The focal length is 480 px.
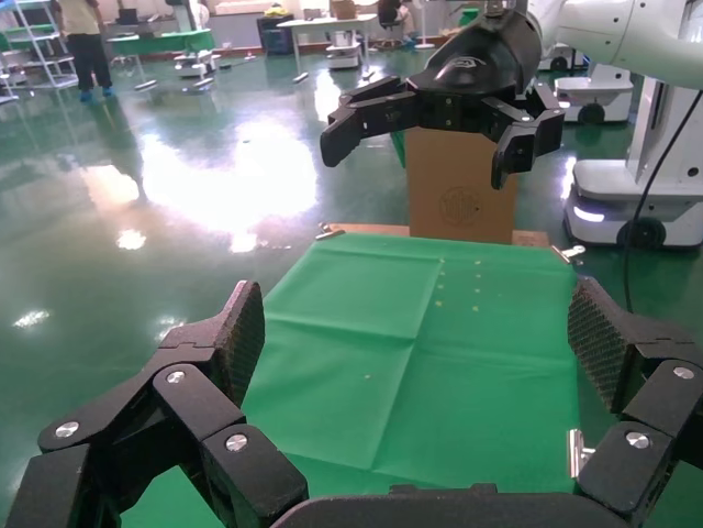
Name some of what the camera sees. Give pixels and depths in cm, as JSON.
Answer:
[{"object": "smaller brown cardboard box", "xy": [461, 204], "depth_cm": 171.3}]

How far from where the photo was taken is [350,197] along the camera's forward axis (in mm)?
3033

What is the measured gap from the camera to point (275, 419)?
70.2cm

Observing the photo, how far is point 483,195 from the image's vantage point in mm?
1682

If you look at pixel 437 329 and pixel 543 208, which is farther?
pixel 543 208

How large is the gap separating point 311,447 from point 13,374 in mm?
1786

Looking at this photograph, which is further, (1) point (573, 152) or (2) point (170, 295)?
(1) point (573, 152)

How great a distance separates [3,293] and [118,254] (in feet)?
1.710

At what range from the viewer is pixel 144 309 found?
2.221 meters

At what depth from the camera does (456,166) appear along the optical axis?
1642 millimetres

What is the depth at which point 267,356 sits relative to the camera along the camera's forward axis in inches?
32.08

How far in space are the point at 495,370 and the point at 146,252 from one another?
230.5 cm

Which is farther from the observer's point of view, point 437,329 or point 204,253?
point 204,253

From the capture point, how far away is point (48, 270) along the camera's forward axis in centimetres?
253.0

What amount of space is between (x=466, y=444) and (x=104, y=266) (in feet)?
7.780

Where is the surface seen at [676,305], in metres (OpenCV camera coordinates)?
(1.280, 0.162, 1.787)

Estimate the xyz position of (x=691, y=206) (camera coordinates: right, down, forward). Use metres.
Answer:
(1.476, -0.251, 1.966)

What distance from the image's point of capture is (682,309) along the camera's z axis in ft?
5.799
